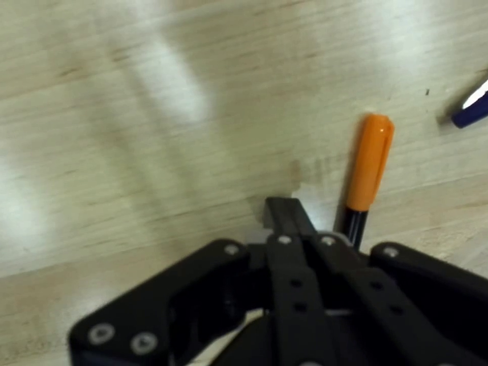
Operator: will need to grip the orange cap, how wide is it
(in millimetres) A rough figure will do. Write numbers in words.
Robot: Thirteen millimetres
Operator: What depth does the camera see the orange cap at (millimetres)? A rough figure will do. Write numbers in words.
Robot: One hundred fifty-three millimetres
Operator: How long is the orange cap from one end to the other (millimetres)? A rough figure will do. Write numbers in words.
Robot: Forty-two millimetres
